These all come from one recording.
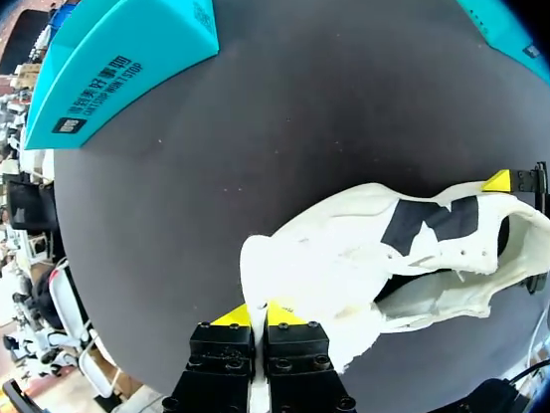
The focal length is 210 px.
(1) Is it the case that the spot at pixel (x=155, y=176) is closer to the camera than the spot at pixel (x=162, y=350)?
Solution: Yep.
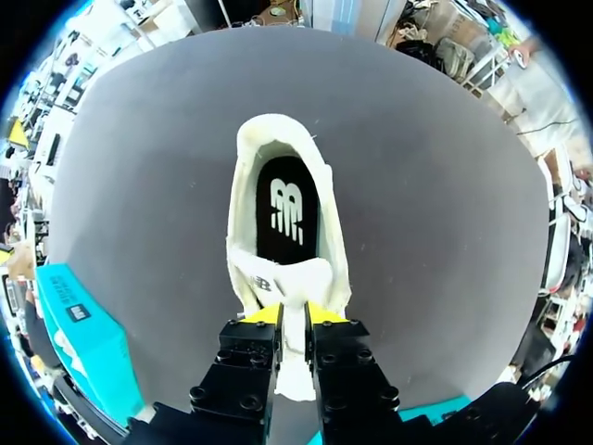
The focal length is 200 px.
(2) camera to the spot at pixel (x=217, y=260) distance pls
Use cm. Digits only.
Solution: 22.3
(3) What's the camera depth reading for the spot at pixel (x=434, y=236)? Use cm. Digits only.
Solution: 20.8
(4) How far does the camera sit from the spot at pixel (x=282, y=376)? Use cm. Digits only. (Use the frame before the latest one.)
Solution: 5.7
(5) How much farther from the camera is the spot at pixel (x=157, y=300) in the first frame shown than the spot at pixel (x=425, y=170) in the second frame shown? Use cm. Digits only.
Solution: 5.8
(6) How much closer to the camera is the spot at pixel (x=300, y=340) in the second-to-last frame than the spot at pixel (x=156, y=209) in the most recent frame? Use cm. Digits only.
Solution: 15.7
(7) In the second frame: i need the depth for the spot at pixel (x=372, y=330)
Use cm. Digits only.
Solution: 21.1
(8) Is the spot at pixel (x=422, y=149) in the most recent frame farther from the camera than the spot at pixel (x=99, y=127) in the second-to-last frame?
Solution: Nope.
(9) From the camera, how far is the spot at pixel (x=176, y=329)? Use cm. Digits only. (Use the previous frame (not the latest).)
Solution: 26.8
